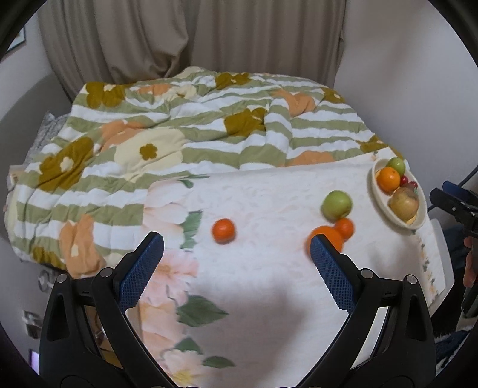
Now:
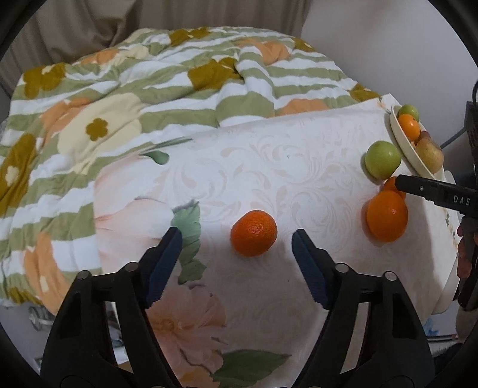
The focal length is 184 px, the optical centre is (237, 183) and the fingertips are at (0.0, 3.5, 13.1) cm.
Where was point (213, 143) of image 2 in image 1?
[219, 181]
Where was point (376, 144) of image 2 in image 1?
[332, 193]
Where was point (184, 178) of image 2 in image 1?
[198, 197]
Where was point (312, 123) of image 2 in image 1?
[290, 175]
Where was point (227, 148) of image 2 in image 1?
[226, 185]
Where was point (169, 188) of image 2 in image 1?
[189, 201]
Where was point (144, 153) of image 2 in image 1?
[180, 180]
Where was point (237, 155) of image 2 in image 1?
[231, 190]
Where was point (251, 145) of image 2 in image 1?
[240, 186]
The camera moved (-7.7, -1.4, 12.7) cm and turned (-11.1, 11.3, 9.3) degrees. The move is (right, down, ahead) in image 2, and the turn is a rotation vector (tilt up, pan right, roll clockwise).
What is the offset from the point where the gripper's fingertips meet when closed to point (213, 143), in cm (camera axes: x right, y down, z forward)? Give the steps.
Match in image 1: (219, 181)
Lens distortion: small
Corrected for the turn = (219, 181) rotated by (11.1, -11.3, -9.3) degrees = (177, 150)
Disparity in x = 177 - 213 = -36 px
Pixels from centre = 177 - 237 = -60 px
Depth = (focal length * move right - pixels from centre * move ahead) / disparity = (184 * (-7.7) - (-60) * 12.7) / (-36) = (-1416.8 - (-762)) / (-36) = -654.8 / (-36) = 18.2 cm
Right of the camera = (x - centre x) * depth / focal length = (213 - 237) * 18.2 / 184 = -2.4 cm
Down from the camera = (y - centre y) * depth / focal length = (143 - 183) * 18.2 / 184 = -4.0 cm
From the fingertips = (right, down, depth) - fingertips = (-2.4, -4.0, 18.2) - (0.0, 3.5, 13.1) = (-2.4, -7.5, 5.1) cm
Is that point where the fingertips would close? no
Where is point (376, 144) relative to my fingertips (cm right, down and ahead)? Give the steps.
Match in image 1: (332, 193)
Lens distortion: too large to triangulate
Depth by eye ~ 17.6 cm
Right of the camera ~ 17.3 cm
Down from the camera ~ -4.8 cm
From the fingertips = (right, down, depth) - fingertips = (17.3, -4.8, 17.6) - (0.0, 3.5, 13.1) = (17.3, -8.3, 4.5) cm
Is that point where the fingertips would close? no
